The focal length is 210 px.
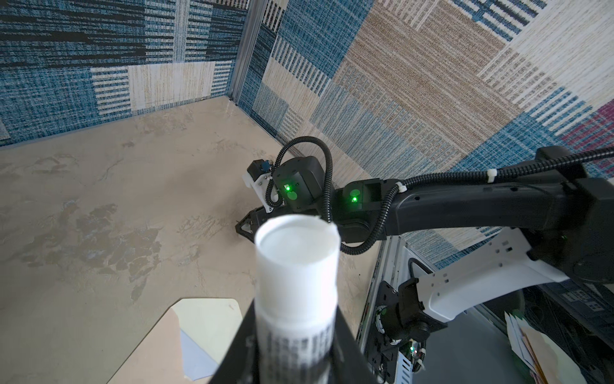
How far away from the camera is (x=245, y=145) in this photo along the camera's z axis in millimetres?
658

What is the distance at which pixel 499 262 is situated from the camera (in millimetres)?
294

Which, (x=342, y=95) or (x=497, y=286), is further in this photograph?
(x=342, y=95)

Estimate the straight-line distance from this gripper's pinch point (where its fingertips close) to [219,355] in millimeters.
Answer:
334

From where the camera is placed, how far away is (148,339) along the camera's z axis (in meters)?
0.312

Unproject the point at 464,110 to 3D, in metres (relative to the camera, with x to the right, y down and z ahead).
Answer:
(0.401, -0.166, 0.507)

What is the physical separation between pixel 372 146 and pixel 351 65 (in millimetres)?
221

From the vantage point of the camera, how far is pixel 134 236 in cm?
38.1

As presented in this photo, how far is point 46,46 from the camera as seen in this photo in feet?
1.180

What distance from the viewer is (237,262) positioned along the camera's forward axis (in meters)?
0.436

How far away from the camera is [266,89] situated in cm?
75.6

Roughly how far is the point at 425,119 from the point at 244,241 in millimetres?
531

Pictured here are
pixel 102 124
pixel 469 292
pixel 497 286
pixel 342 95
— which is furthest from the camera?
pixel 342 95

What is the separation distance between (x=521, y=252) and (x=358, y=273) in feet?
1.115

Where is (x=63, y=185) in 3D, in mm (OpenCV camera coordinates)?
(-406, 0, 378)

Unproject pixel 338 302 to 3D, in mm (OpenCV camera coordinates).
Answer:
(101, 251, 493)

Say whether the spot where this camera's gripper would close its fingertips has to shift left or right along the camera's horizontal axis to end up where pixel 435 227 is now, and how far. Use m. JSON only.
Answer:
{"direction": "right", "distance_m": 0.185}

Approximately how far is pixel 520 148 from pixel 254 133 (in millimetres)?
691

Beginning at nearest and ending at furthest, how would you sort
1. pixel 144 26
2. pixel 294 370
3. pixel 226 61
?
1. pixel 294 370
2. pixel 144 26
3. pixel 226 61

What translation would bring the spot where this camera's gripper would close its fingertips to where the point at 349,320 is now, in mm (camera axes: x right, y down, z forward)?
(120, 225, 375)

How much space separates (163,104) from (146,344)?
0.551 metres

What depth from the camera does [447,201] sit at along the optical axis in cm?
26.0

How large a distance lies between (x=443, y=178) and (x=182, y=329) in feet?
1.406

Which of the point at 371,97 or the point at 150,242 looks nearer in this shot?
the point at 150,242

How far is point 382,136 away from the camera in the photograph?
626mm

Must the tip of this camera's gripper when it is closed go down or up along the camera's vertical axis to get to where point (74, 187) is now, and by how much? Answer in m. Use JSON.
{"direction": "up", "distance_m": 0.048}
